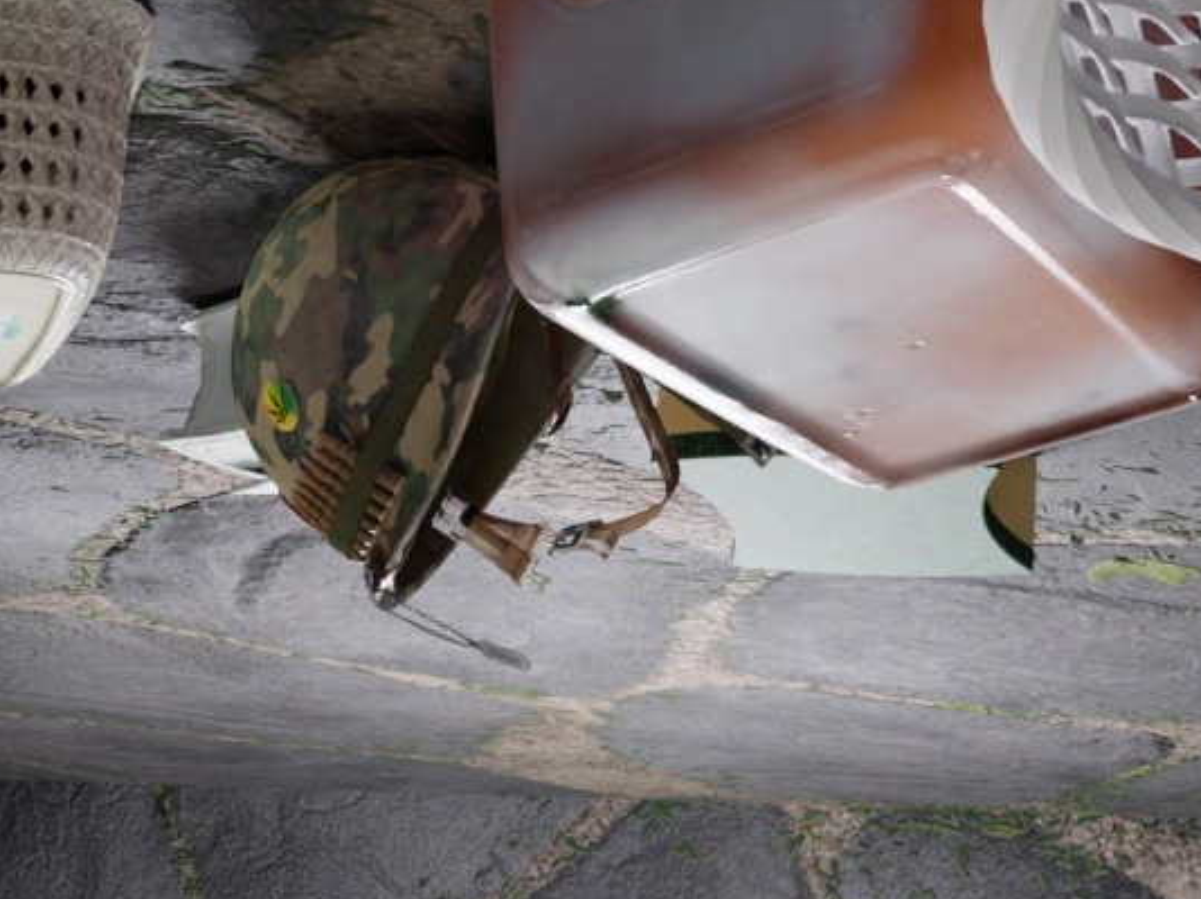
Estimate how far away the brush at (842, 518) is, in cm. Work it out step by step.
Edge pixels: (683, 477), (1033, 540)
Real span parallel to the image plane ≈ 21.2 cm
Apparent span = sqrt((1033 - 683)^2 + (540 - 477)^2) = 356 px
Focal length ≈ 2060 px
Distance = focal length * real span / apparent span = 2060 * 21.2 / 356 = 122.7 cm
